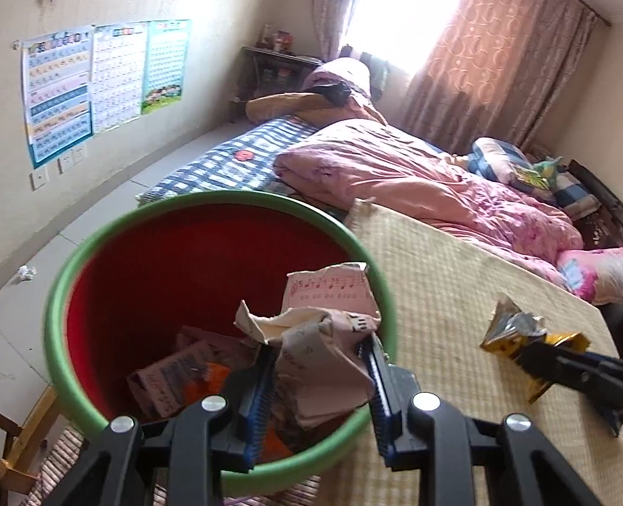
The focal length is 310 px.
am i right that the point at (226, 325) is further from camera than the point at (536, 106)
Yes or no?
no
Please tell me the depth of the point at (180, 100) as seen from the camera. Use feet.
The depth of the point at (180, 100) is 6.0 feet.
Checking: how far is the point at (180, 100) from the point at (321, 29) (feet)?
Going straight from the point at (180, 100) to the point at (321, 29) covers 4.5 feet.
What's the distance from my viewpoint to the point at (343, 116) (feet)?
The estimated depth of the point at (343, 116) from the camera is 5.2 feet.
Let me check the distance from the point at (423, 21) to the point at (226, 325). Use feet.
The vector from the point at (423, 21) to the point at (226, 325) has a length of 9.2 feet.
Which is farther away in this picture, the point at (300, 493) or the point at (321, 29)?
Depth comparison of the point at (300, 493) and the point at (321, 29): the farther is the point at (321, 29).
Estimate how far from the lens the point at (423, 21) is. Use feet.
From the viewpoint of this photo, the point at (423, 21) is 6.5 feet away.
